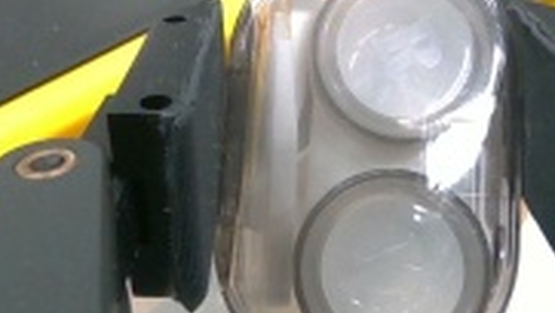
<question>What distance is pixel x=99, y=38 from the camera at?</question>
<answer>Approximately 13.5 cm.</answer>
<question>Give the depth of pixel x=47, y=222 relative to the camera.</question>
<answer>Approximately 7.1 cm.</answer>
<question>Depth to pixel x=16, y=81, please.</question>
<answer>Approximately 12.4 cm.</answer>
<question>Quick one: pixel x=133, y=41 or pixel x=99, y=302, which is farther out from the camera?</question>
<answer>Pixel x=133, y=41.</answer>
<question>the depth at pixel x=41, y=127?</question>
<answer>Approximately 11.5 cm.</answer>
